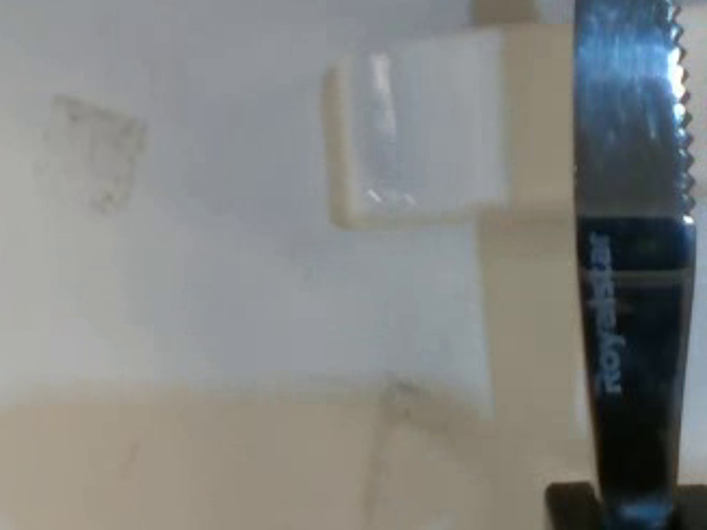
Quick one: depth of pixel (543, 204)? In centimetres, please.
22.8 cm.
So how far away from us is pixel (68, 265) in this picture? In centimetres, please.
25.2 cm.
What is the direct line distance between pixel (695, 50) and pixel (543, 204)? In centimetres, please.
3.6 cm.
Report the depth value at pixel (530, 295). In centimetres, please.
24.0 cm.
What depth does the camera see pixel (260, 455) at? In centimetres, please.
24.4 cm.
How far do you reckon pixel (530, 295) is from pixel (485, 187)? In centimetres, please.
2.4 cm.
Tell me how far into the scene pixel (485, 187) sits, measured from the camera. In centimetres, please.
22.8 cm.
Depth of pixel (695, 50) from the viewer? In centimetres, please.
22.4 cm.
